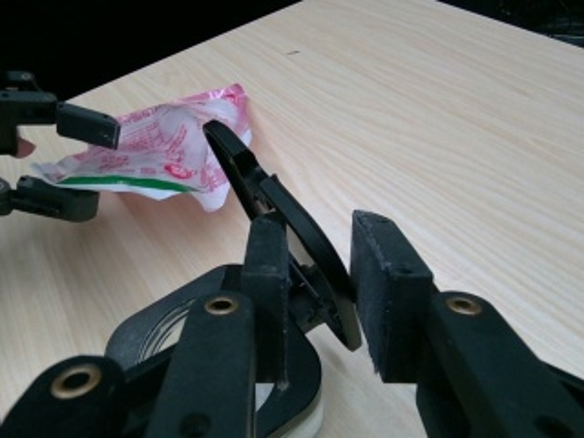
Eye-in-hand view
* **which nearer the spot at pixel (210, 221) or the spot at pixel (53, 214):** the spot at pixel (53, 214)
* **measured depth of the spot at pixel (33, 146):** 26.5 centimetres
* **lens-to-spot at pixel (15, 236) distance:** 31.7 centimetres
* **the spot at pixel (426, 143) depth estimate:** 34.6 centimetres
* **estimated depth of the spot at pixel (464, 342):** 6.1 centimetres
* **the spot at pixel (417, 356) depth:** 7.9 centimetres
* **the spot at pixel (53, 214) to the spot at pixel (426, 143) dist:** 28.8 centimetres
